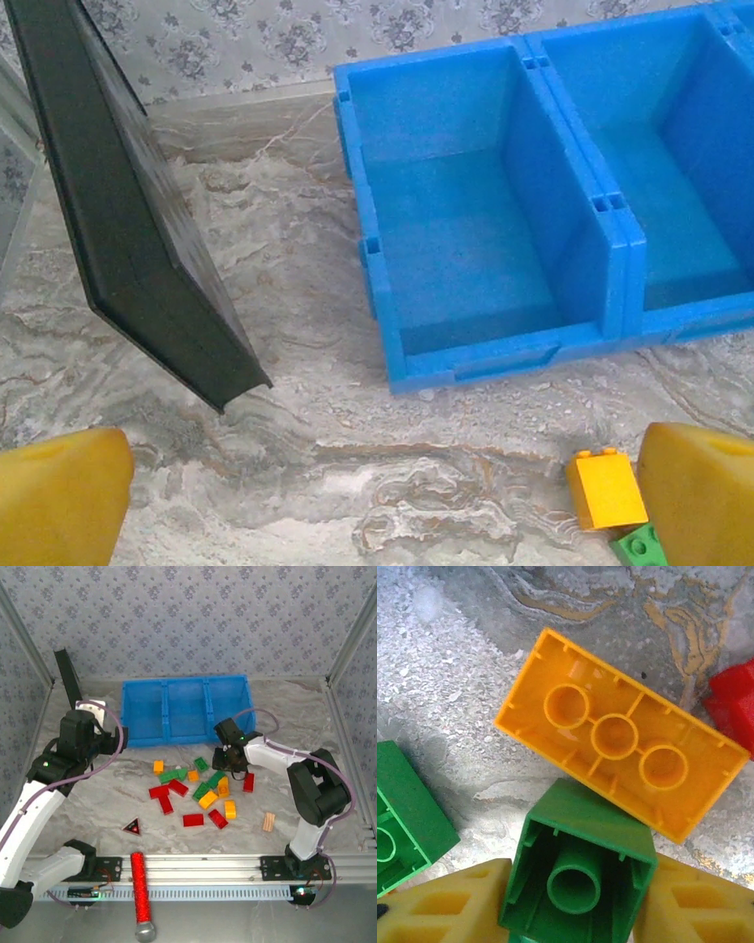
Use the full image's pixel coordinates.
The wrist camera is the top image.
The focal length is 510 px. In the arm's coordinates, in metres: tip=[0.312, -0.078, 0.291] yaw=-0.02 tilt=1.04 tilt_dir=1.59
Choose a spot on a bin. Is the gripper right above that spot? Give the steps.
Bin: pixel (497, 210)
Going straight down, the gripper lands at: (408, 559)
Error right in the image ≈ 0.086 m
Error up in the image ≈ 0.265 m
Image right, in the arm's axes = (cos(yaw), sin(yaw)) = (cos(-0.02), sin(-0.02)) = (1.000, -0.020)
Image up, in the arm's axes = (-sin(yaw), cos(yaw)) = (0.020, 1.000)
Move = error right × image right + error up × image up = 0.086 × (1.000, -0.020) + 0.265 × (0.020, 1.000) = (0.091, 0.263) m
New position = tip + move = (0.312, -0.078) + (0.091, 0.263) = (0.403, 0.185) m
Distance to move = √(0.091² + 0.263²) = 0.278 m
Lined up (within 0.02 m)? 0.278 ≥ 0.02, so no
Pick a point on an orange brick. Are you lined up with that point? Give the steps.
Orange brick: pixel (605, 487)
Going straight down, the gripper lands at: (408, 559)
Error right in the image ≈ 0.120 m
Error up in the image ≈ 0.034 m
Image right, in the arm's axes = (cos(yaw), sin(yaw)) = (cos(-0.02), sin(-0.02)) = (1.000, -0.020)
Image up, in the arm's axes = (-sin(yaw), cos(yaw)) = (0.020, 1.000)
Move = error right × image right + error up × image up = 0.120 × (1.000, -0.020) + 0.034 × (0.020, 1.000) = (0.121, 0.032) m
New position = tip + move = (0.312, -0.078) + (0.121, 0.032) = (0.433, -0.046) m
Distance to move = √(0.121² + 0.032²) = 0.125 m
Lined up (within 0.02 m)? 0.125 ≥ 0.02, so no
